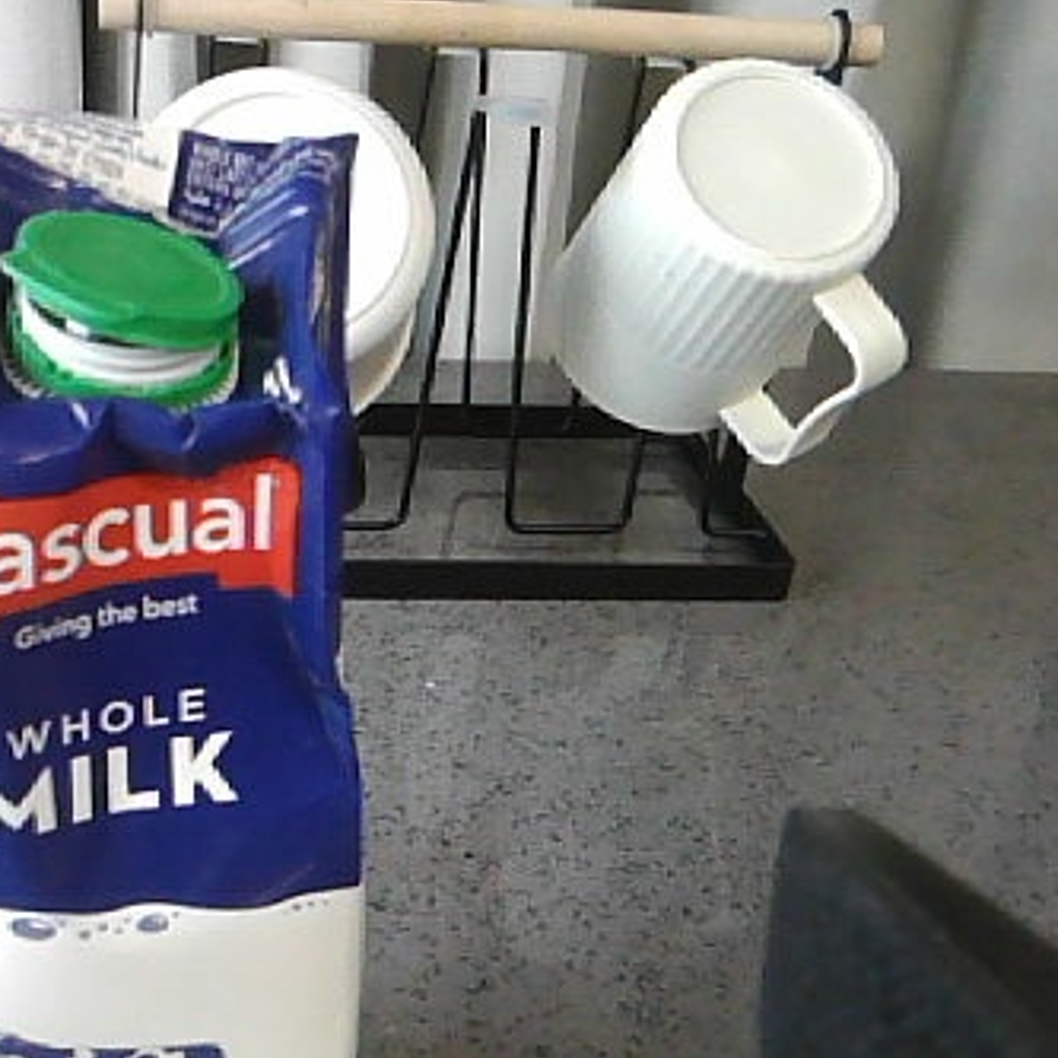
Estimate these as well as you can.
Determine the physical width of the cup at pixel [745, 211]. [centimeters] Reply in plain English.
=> The width across the cup at pixel [745, 211] works out to 9.6 centimeters.
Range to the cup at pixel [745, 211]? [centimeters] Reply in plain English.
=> The depth of the cup at pixel [745, 211] is 43.4 centimeters.
